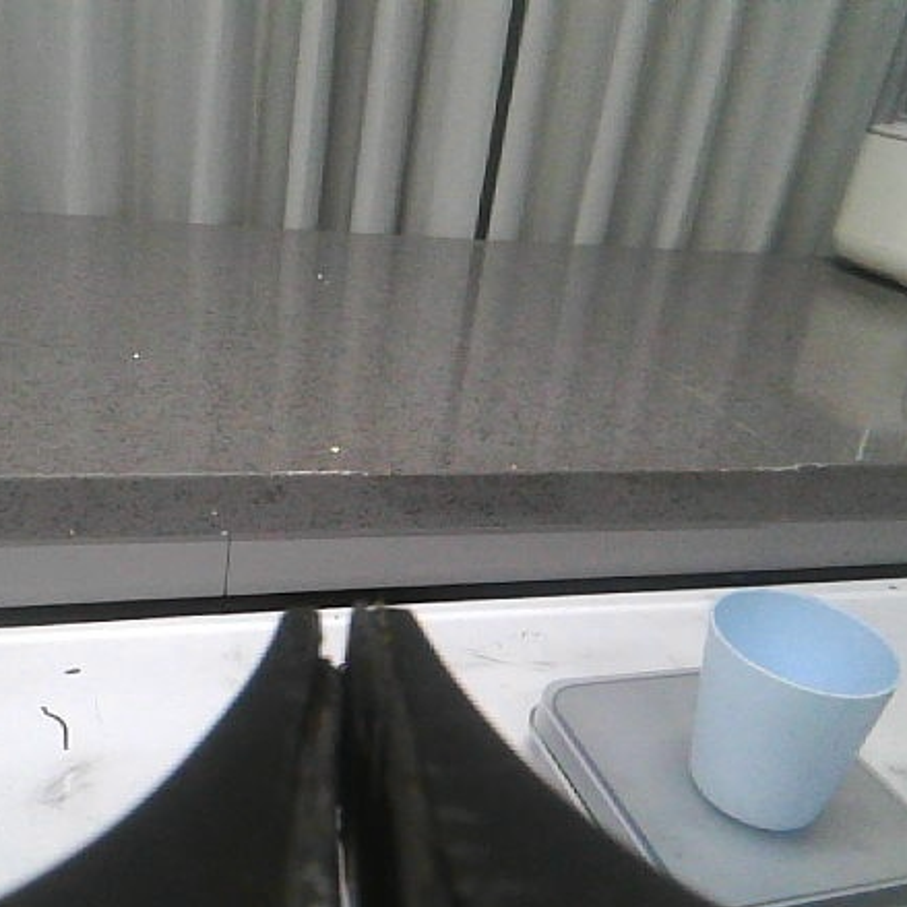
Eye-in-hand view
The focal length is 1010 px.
Determine whether the scale at (854, 887) is down or up from the cup in the image. -> Down
To sit in the horizontal centre of the image, should the cup move right or left? -> Left
